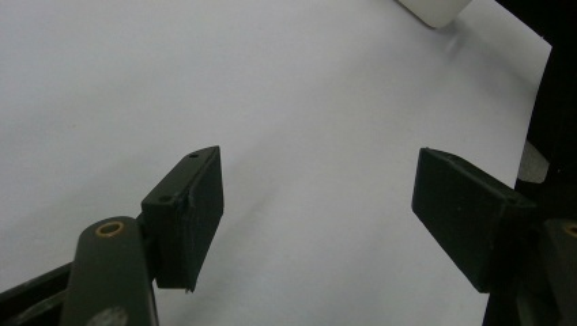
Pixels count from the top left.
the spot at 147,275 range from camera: 53mm
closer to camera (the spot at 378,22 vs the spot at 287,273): the spot at 287,273
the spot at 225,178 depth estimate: 168mm
